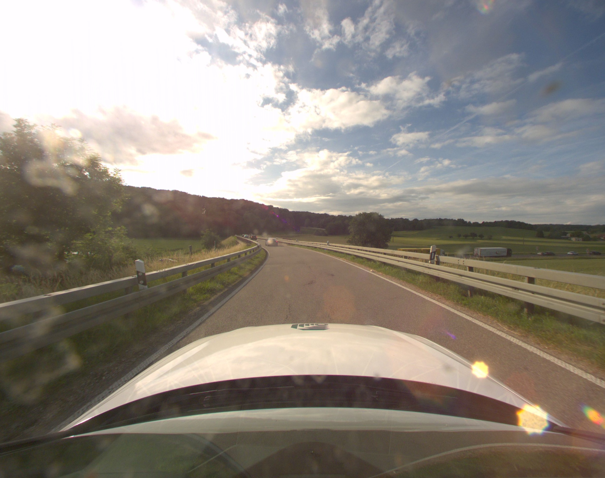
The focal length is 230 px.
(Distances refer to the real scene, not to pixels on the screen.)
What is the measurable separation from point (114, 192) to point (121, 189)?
51cm

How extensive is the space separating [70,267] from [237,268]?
6240 millimetres

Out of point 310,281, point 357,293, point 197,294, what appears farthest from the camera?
point 310,281

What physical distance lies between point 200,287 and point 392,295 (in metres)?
5.55

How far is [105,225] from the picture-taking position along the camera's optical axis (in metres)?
9.79

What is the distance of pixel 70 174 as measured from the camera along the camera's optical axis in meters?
8.68

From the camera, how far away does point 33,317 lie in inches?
111

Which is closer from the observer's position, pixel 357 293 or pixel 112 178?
pixel 357 293

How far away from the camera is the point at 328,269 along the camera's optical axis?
35.1ft

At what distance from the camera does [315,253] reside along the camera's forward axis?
74.3 feet

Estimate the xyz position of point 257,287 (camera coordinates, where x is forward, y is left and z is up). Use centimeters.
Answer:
(736, 160, -162)

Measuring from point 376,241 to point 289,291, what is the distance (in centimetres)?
4886

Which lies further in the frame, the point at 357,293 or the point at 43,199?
the point at 43,199

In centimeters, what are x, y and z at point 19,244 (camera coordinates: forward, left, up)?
(973, 1233, -27)

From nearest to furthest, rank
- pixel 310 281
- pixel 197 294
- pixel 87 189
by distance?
pixel 197 294
pixel 310 281
pixel 87 189

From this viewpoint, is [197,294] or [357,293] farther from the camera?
[197,294]

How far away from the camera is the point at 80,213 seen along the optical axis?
9468mm

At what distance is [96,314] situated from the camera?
10.9ft

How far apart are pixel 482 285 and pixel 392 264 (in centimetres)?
550

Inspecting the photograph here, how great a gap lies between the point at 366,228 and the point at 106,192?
169 feet

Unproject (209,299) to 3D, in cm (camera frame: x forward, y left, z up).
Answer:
(611, 261, -165)

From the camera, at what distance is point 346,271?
988cm

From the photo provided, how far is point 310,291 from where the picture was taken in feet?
22.3
